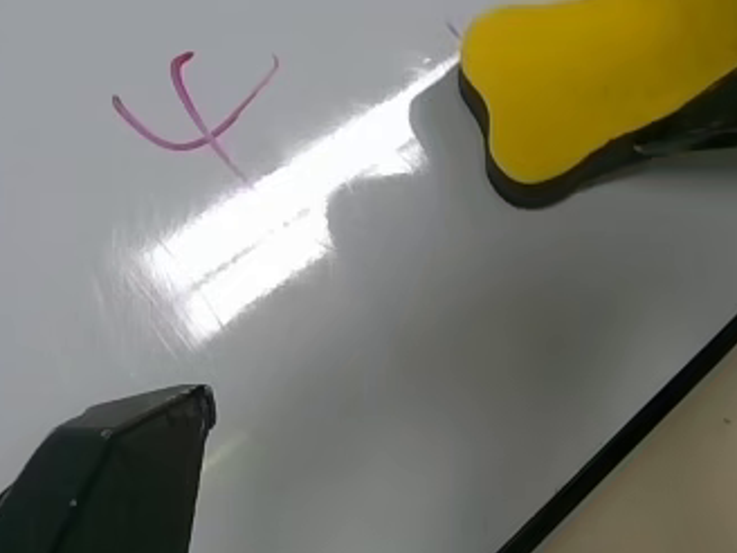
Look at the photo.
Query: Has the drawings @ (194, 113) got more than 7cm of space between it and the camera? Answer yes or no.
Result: yes
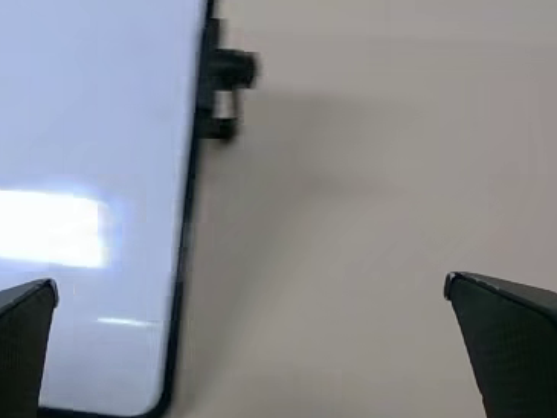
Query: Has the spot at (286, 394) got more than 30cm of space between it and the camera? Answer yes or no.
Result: no
